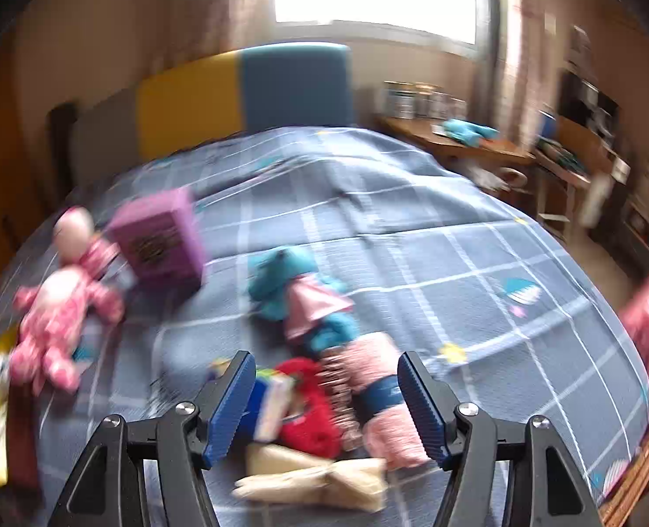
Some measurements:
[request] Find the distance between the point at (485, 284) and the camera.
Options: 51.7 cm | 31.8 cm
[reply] 31.8 cm
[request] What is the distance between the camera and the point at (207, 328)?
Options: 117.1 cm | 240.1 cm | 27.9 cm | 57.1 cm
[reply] 27.9 cm
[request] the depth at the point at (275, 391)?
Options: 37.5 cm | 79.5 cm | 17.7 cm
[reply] 17.7 cm
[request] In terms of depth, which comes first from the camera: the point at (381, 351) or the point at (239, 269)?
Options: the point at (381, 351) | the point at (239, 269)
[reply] the point at (381, 351)
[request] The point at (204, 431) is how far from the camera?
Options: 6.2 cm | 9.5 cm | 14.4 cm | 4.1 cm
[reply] 6.2 cm
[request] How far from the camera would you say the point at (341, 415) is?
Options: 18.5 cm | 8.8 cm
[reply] 18.5 cm
